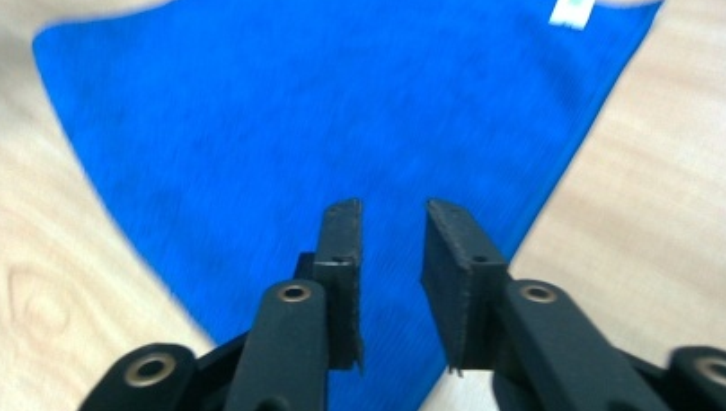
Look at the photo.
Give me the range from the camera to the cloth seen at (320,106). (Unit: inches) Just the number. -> 8
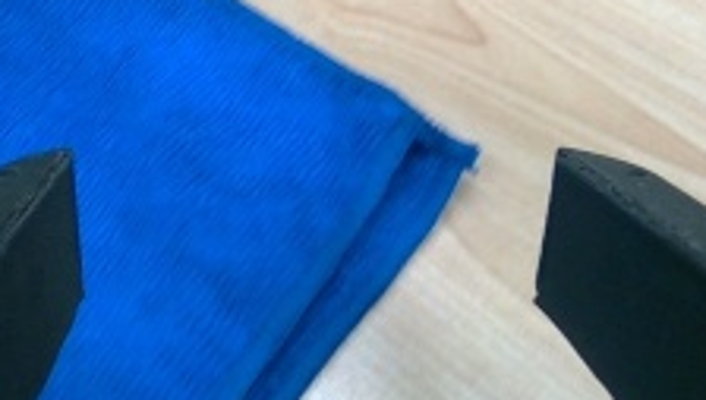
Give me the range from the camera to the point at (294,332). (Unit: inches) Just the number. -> 6
